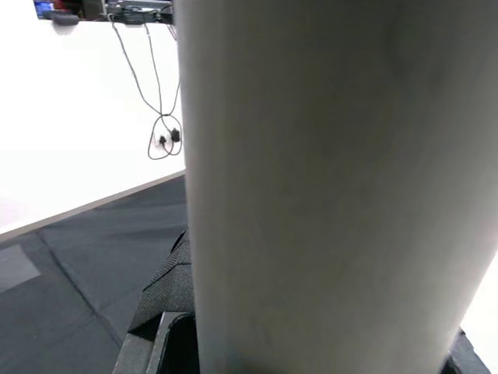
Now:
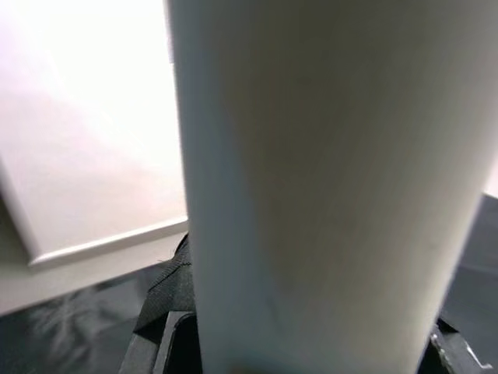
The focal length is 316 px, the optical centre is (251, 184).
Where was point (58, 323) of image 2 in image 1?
out of view
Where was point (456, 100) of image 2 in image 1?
out of view
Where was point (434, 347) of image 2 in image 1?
on the gripper
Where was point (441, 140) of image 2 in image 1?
out of view
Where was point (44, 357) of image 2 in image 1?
out of view
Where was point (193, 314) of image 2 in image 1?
on the gripper
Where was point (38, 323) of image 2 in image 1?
out of view
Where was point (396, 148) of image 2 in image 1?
out of view
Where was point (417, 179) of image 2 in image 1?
out of view
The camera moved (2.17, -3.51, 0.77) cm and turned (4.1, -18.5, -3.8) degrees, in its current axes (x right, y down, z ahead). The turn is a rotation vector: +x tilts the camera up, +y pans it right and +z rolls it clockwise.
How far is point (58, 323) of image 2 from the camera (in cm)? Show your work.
Same point in image 1: out of view, so can't triangulate
Estimated depth ≈ 33.1 cm
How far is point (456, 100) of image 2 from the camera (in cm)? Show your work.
Same point in image 1: out of view, so can't triangulate
Estimated depth ≈ 4.2 cm
